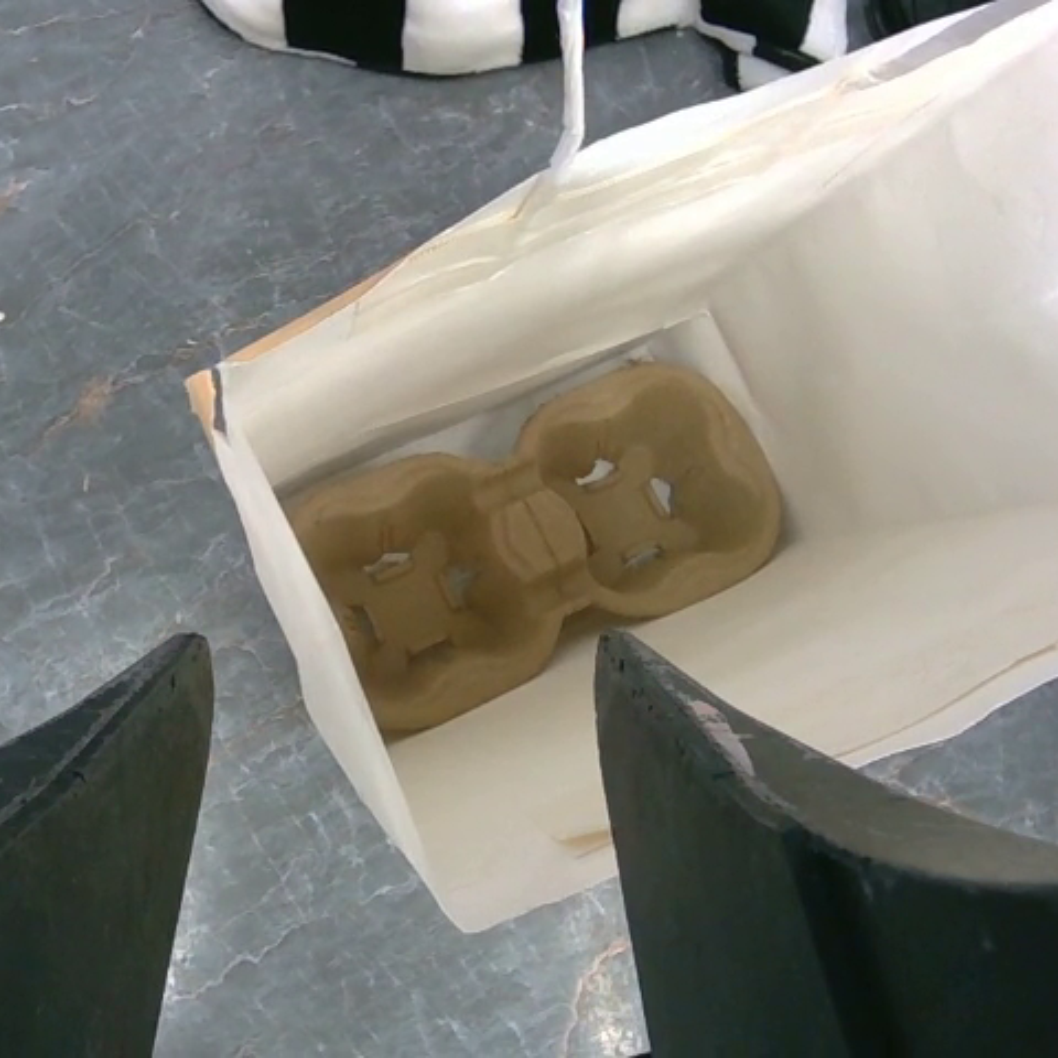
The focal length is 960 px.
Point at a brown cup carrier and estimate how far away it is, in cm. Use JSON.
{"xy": [463, 549], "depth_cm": 40.9}
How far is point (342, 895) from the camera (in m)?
0.42
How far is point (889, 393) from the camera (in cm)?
31.6
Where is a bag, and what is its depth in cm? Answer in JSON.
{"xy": [951, 243], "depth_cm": 26.2}
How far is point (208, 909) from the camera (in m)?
0.41
